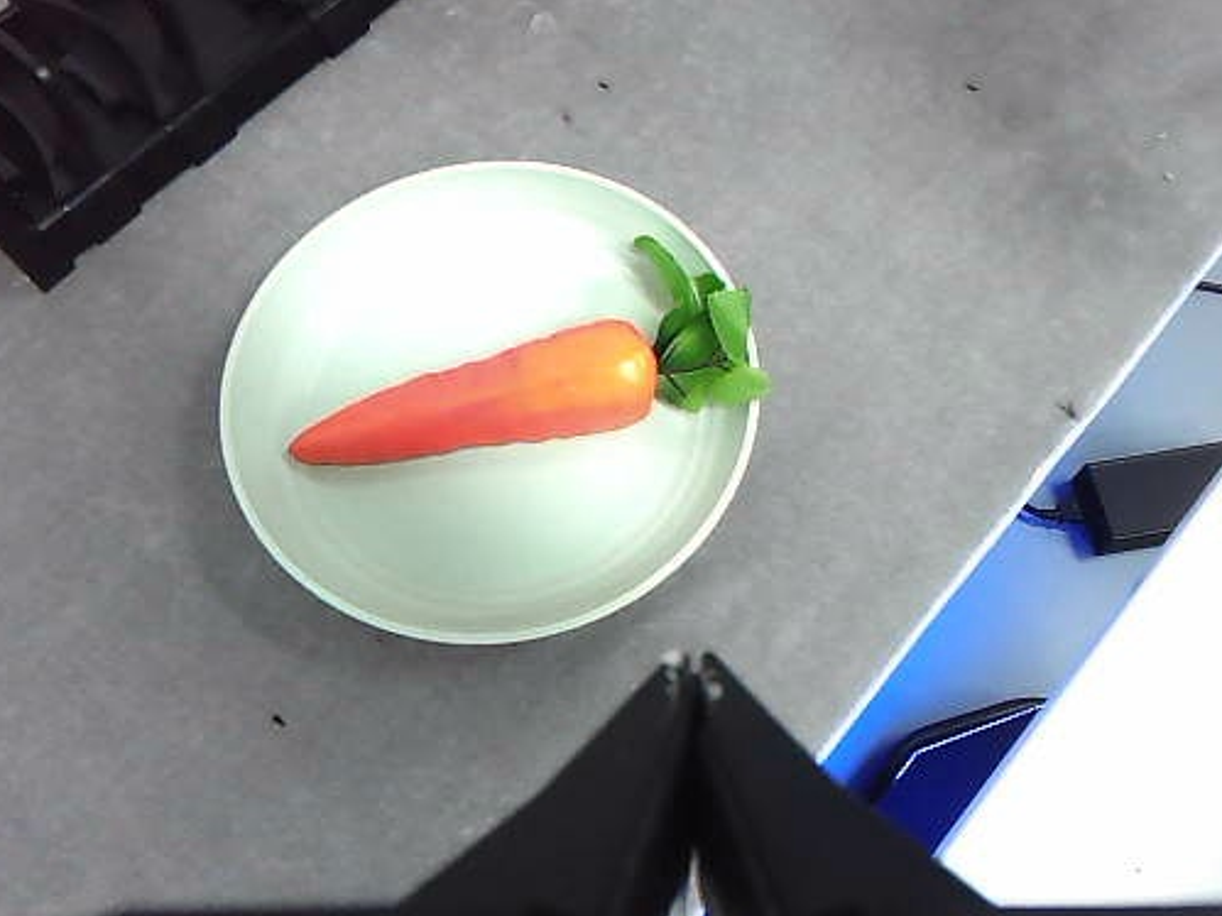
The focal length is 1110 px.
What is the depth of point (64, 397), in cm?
44.0
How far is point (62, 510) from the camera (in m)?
0.422
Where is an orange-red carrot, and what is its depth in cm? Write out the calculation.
Position in the image: (579, 380)
Endpoints: (293, 453), (657, 362)
Apparent size = √((657 - 293)² + (453 - 362)²) = 375 px
Actual size ≈ 14.0 cm
Depth = focal length × actual size / apparent size = 1110 × 14.0 / 375 = 41.4 cm
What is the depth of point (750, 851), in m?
0.086
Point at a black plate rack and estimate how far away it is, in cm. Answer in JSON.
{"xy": [50, 111], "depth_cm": 45.8}
